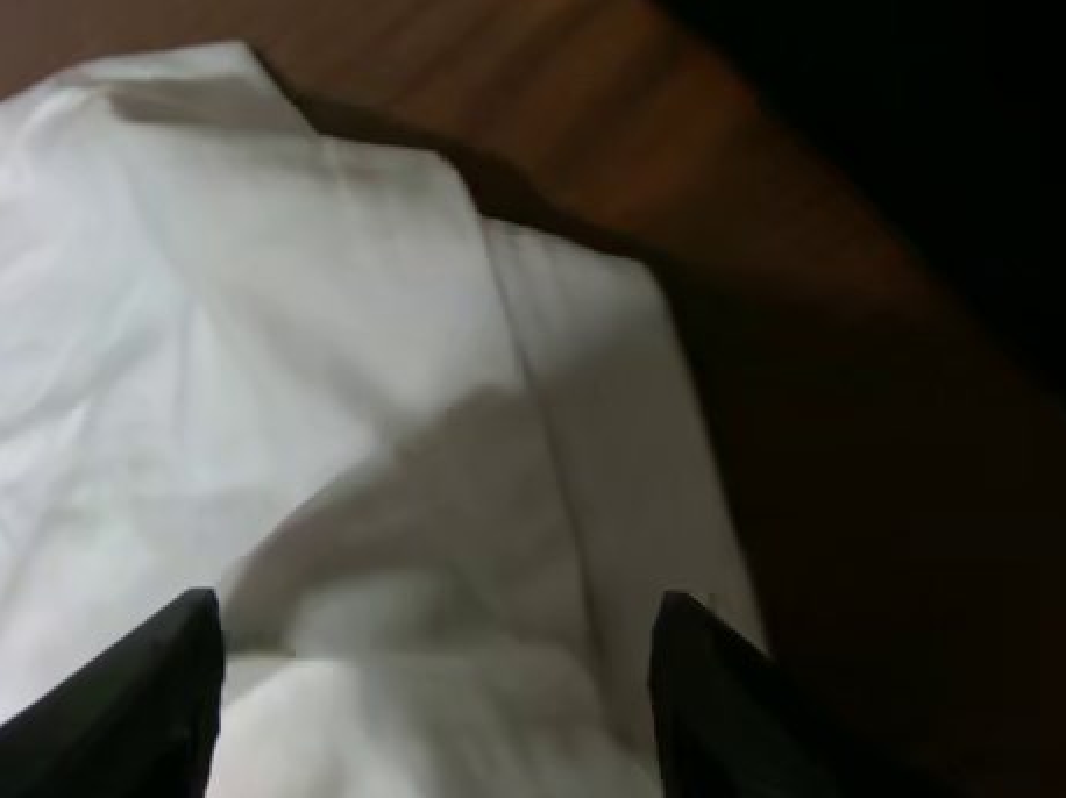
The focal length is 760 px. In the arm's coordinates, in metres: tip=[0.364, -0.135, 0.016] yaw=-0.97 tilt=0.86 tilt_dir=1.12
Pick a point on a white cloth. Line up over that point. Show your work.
White cloth: at (157, 357)
Where the gripper would land: (521, 643)
Gap right in the picture ≈ -0.089 m
Gap up in the picture ≈ 0.060 m
Picture right, in the arm's axes = (cos(yaw), sin(yaw)) = (cos(-0.97), sin(-0.97)) = (0.565, -0.825)
Picture up, in the arm's axes = (-sin(yaw), cos(yaw)) = (0.825, 0.565)
Move = gap right · picture right + gap up · picture up = -0.089 · (0.565, -0.825) + 0.060 · (0.825, 0.565) = (-0.001, 0.107) m
Target = tip + move = (0.364, -0.135) + (-0.001, 0.107) = (0.363, -0.028) m
Length of the move = √((-0.001)² + 0.107²) = 0.107 m
Lined up to begin with (within 0.02 m)? 0.107 ≥ 0.02, so no
